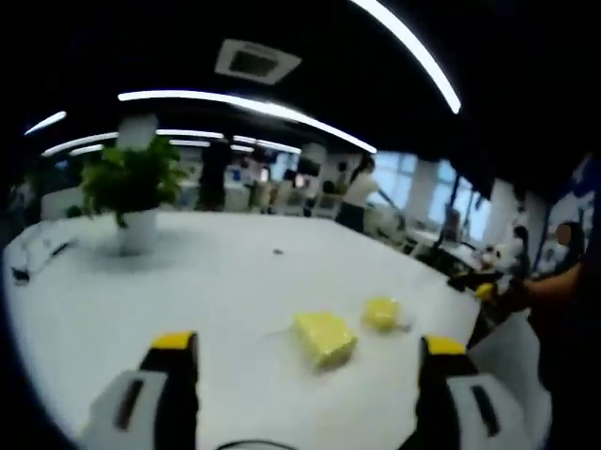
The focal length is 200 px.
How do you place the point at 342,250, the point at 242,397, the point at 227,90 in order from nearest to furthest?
the point at 242,397 < the point at 342,250 < the point at 227,90

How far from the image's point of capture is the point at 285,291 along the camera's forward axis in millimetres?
439

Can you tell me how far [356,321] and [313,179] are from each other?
12.024 ft

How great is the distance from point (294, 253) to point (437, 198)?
4.357m

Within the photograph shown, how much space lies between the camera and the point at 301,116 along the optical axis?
141.70 inches

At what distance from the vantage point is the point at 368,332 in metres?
0.349

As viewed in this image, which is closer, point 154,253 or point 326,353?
point 326,353

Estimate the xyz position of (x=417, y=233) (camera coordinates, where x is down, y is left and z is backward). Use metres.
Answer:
(-0.113, -1.283, -2.091)

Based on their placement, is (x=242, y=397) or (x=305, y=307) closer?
(x=242, y=397)

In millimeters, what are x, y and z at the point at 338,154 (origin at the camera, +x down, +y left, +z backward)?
(-2867, -940, -5826)

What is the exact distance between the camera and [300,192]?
2836mm

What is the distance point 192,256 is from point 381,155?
5.437 m

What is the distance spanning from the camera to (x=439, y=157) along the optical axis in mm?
3548

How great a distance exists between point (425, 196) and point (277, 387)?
479.2 cm

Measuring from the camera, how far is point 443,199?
3.574 m

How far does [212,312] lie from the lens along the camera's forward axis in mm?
310

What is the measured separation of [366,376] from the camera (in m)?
0.242

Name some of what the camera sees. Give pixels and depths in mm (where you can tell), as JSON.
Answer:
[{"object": "square block", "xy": [325, 337], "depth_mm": 267}, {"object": "round block", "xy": [380, 312], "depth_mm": 380}, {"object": "potted plant", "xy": [131, 192]}]
